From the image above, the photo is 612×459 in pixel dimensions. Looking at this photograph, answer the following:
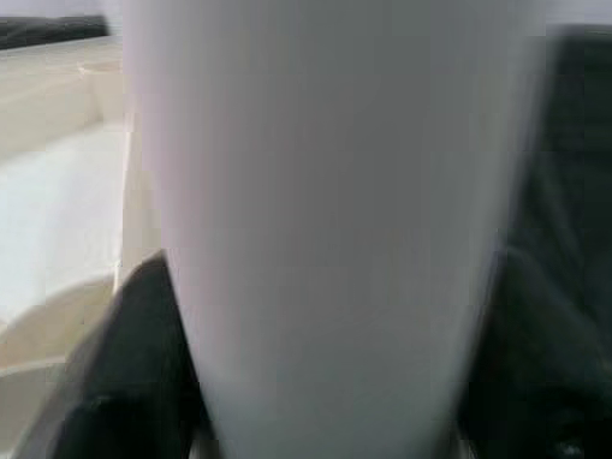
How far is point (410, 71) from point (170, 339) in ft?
0.139

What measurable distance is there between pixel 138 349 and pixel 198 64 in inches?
1.35

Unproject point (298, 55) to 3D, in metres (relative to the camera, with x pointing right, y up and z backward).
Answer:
(-0.001, 0.019, -0.053)

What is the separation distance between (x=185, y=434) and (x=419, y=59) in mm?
52

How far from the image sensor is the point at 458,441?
0.069m

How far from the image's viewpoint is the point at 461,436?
0.224 ft

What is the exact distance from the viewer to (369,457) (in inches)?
2.49

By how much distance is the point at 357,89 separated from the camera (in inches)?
2.16

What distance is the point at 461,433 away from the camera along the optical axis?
0.068 metres

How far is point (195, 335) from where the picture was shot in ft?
0.200

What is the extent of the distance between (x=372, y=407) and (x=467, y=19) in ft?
0.151

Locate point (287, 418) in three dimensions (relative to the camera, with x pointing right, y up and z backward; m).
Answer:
(-0.002, -0.023, -0.060)

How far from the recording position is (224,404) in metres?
0.063

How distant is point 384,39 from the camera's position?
0.173ft

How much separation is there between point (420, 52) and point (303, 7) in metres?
0.014

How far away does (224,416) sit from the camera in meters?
0.063

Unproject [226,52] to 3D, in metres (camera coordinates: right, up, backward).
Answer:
(-0.009, 0.020, -0.053)

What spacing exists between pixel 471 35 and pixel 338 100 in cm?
1.7
